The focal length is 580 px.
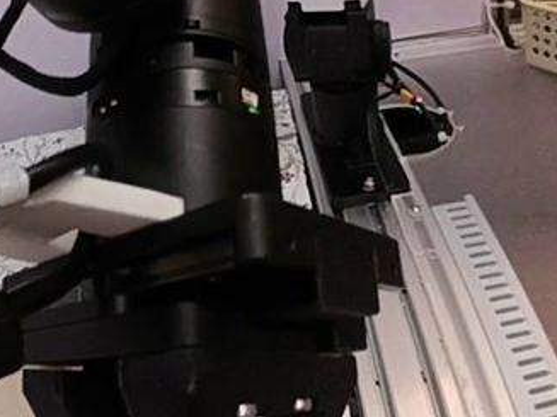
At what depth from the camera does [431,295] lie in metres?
0.392

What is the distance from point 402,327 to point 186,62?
279 mm

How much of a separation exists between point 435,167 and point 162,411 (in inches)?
17.14

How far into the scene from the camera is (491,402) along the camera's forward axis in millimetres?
320

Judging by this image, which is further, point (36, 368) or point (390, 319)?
point (390, 319)

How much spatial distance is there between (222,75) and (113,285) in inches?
2.46

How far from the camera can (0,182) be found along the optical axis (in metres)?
0.090

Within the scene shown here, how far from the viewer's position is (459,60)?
0.665 metres

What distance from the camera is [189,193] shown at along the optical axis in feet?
0.452

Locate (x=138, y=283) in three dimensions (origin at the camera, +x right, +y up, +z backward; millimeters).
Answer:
(-29, -16, -119)

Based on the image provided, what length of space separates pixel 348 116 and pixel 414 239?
0.130m

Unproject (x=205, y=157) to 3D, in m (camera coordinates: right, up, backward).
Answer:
(-0.018, 0.013, -0.141)

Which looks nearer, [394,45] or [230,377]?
[230,377]

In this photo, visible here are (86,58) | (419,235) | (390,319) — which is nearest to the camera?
(390,319)

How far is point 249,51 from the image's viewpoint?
0.525 ft

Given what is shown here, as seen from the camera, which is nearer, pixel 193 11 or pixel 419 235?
pixel 193 11

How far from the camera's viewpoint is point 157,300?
0.118m

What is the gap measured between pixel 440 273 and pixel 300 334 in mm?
295

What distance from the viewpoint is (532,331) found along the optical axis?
355 millimetres

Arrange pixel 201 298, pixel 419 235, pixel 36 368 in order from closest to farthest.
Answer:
pixel 201 298 → pixel 36 368 → pixel 419 235

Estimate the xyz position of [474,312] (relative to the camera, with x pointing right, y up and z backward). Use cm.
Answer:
(13.3, -6.9, -37.5)

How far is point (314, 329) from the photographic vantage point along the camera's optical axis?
0.459ft

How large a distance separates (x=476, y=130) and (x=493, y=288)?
0.685 feet
